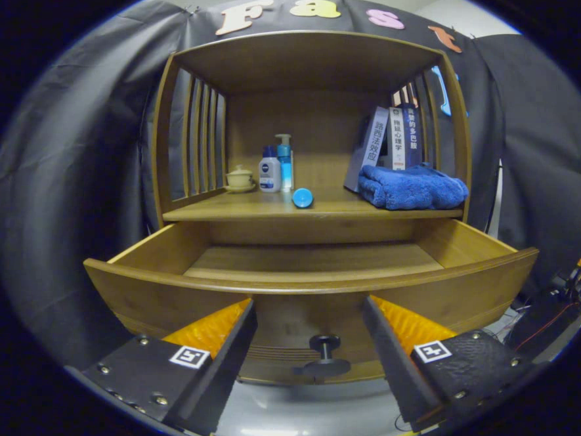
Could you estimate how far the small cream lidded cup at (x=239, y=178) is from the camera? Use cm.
55.6 cm
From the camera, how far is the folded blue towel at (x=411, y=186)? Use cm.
27.3 cm
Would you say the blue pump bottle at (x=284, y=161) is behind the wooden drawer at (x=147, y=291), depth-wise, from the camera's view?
yes
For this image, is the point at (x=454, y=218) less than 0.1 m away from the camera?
no
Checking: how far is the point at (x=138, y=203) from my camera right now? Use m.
0.633 m
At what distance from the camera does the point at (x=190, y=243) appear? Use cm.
38.4 cm
